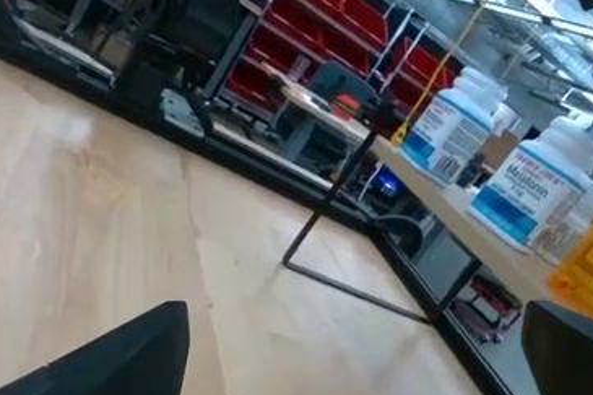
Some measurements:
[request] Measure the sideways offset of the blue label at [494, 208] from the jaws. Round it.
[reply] Right: 11cm.
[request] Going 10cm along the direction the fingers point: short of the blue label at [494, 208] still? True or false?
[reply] True.
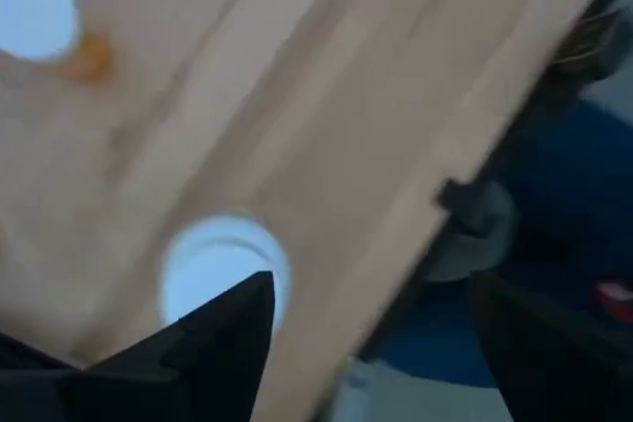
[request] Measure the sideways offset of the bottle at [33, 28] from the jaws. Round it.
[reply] Left: 16cm.
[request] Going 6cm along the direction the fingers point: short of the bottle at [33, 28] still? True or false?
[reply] True.
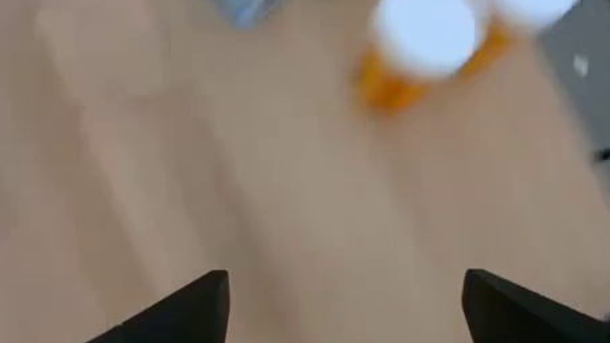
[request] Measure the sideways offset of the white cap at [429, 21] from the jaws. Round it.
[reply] Right: 4cm.
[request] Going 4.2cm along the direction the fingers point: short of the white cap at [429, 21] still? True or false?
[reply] True.
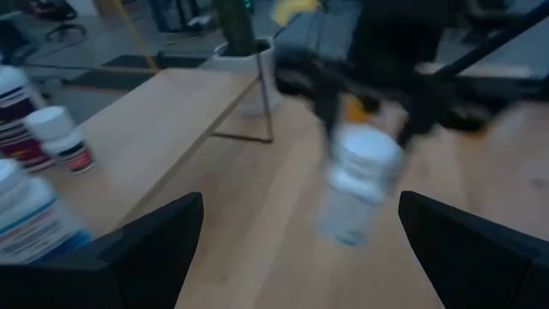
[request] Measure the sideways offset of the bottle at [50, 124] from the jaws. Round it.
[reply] Left: 23cm.
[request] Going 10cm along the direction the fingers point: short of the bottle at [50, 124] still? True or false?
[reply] True.
